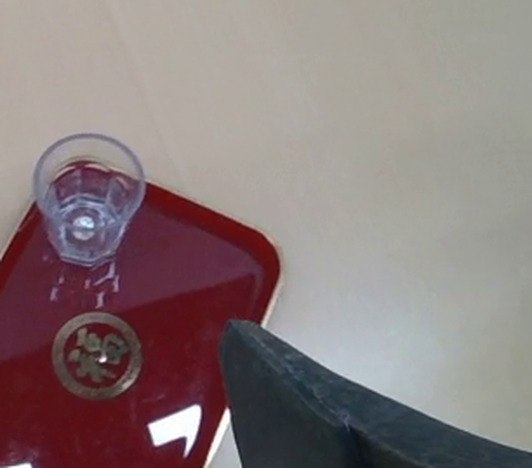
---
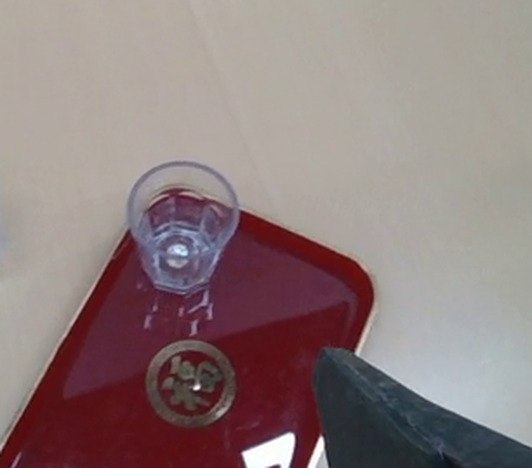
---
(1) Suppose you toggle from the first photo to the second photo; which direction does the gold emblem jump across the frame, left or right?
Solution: right
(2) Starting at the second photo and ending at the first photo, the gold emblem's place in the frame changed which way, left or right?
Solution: left
